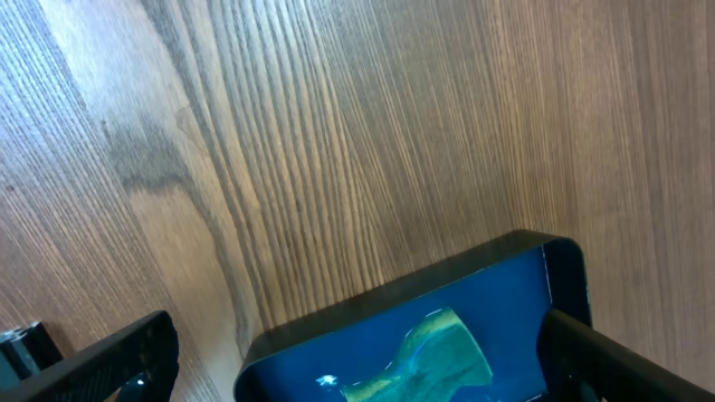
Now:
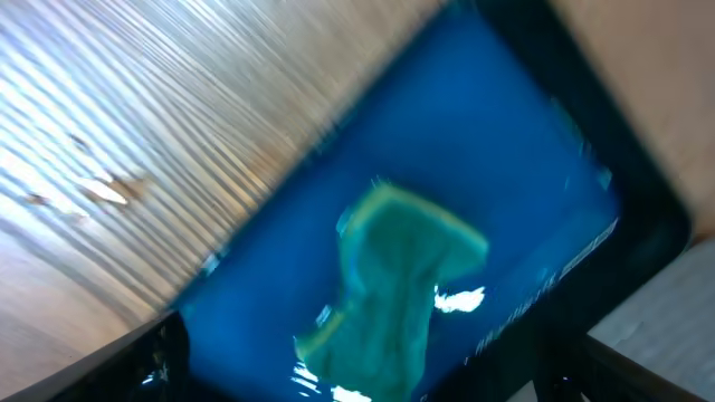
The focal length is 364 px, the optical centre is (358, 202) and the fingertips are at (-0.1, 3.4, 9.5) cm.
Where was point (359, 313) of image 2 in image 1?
[403, 384]
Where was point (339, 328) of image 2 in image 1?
[383, 390]
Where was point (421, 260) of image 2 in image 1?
[457, 367]
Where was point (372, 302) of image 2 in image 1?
[419, 382]
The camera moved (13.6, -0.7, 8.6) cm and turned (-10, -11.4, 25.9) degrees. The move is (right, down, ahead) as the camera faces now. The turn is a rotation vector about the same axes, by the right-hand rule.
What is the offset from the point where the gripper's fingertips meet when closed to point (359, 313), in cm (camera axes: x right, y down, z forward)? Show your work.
In image 1: (403, 384)
Lens distortion: small
Without the rotation = (403, 384) rotated by (10, 11.4, -25.9) degrees = (535, 268)
Shift in x = 535 - 359 = 176 px
Pixels from centre = 535 - 358 = 177 px
Depth = (focal length × move right - pixels from centre × move ahead) / shift = (364 × 13.6 - 177 × 8.6) / 176 = (4950.4 - 1522.2) / 176 = 3428.2 / 176 = 19.5 cm
Right of the camera = (x - centre x) × depth / focal length = (359 - 358) × 19.5 / 364 = 0.1 cm
Down from the camera = (y - centre y) × depth / focal length = (313 - 202) × 19.5 / 364 = 5.9 cm
Offset = (right, down, depth) - fingertips = (0.1, 5.9, 19.5) - (-0.1, 3.4, 9.5) = (0.2, 2.5, 10.0) cm
Would closing now pinch that exact spot? no
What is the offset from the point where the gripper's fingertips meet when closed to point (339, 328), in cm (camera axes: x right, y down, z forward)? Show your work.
In image 1: (383, 390)
Lens distortion: small
Without the rotation = (383, 390) rotated by (10, 11.4, -25.9) degrees = (517, 280)
Shift in x = 517 - 339 = 178 px
Pixels from centre = 517 - 358 = 159 px
Depth = (focal length × move right - pixels from centre × move ahead) / shift = (364 × 13.6 - 159 × 8.6) / 178 = (4950.4 - 1367.4) / 178 = 3583 / 178 = 20.1 cm
Right of the camera = (x - centre x) × depth / focal length = (339 - 358) × 20.1 / 364 = -1.0 cm
Down from the camera = (y - centre y) × depth / focal length = (328 - 202) × 20.1 / 364 = 7.0 cm
Offset = (right, down, depth) - fingertips = (-1.0, 7.0, 20.1) - (-0.1, 3.4, 9.5) = (-0.9, 3.6, 10.6) cm
Would closing now pinch that exact spot? no
